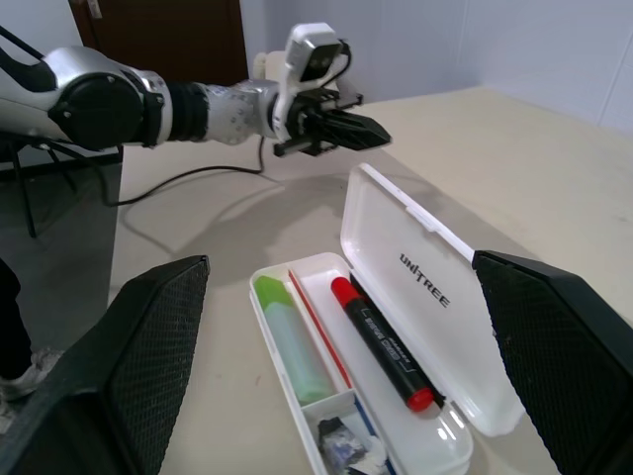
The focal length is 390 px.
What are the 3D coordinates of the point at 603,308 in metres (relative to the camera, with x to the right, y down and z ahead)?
(0.051, 0.012, 0.067)

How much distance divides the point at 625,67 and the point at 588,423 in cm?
85.5

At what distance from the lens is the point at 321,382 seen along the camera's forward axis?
0.261 metres

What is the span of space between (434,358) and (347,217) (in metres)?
0.140

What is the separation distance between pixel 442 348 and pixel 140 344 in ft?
0.806

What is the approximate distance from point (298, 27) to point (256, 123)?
0.351 feet

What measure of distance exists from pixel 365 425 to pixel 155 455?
19.7cm

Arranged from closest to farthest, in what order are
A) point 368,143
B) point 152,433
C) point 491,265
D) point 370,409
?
1. point 152,433
2. point 491,265
3. point 370,409
4. point 368,143

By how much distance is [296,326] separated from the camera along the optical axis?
307 millimetres

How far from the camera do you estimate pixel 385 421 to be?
0.825ft

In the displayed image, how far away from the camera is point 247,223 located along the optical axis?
441 mm

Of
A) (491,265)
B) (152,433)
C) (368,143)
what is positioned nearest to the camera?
(152,433)

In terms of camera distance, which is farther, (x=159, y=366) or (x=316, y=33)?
(x=316, y=33)

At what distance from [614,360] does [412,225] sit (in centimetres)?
22.0

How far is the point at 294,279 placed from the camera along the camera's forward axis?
34.5cm

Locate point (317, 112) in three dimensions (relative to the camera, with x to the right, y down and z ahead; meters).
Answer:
(0.006, -0.120, 0.375)

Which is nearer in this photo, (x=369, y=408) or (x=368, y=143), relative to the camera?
(x=369, y=408)

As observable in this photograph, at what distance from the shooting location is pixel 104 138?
30.9 centimetres

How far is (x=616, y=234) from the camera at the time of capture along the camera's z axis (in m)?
0.424

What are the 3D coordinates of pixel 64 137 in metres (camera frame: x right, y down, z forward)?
(-0.190, -0.077, 0.298)

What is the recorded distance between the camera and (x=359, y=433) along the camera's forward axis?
0.233 metres

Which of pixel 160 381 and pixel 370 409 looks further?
pixel 370 409

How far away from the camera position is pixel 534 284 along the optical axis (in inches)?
2.91
